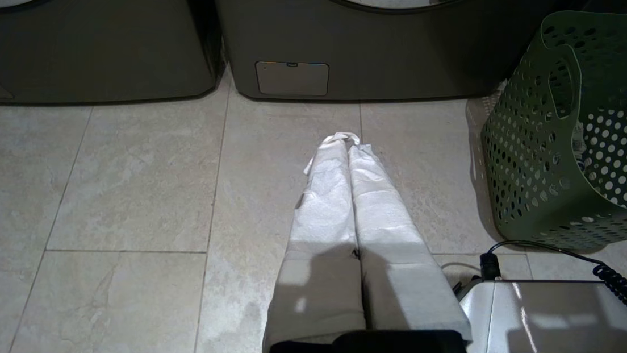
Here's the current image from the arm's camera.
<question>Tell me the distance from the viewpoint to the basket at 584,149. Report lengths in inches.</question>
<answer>33.1 in.</answer>
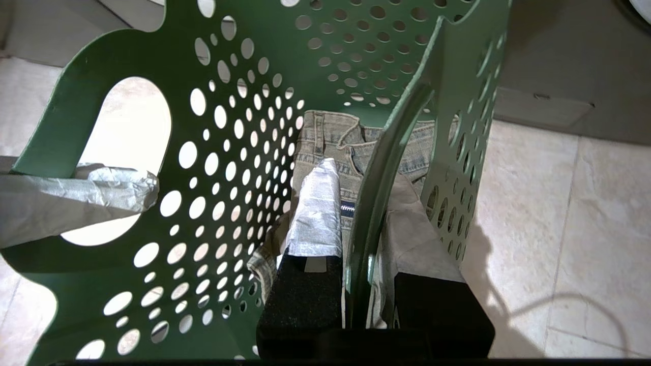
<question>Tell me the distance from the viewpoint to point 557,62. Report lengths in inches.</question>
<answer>16.2 in.</answer>
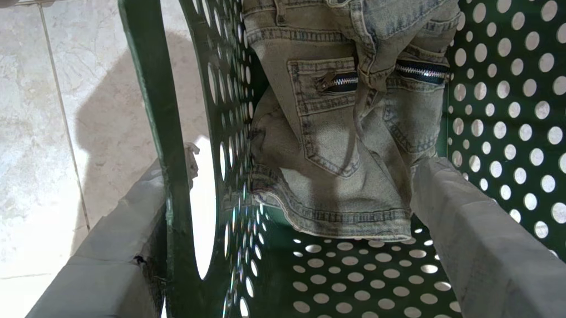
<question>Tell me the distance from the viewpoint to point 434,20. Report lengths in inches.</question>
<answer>13.2 in.</answer>
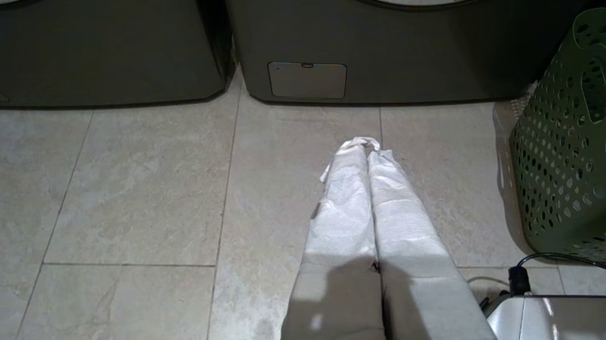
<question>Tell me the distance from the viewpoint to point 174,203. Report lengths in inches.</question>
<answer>32.9 in.</answer>
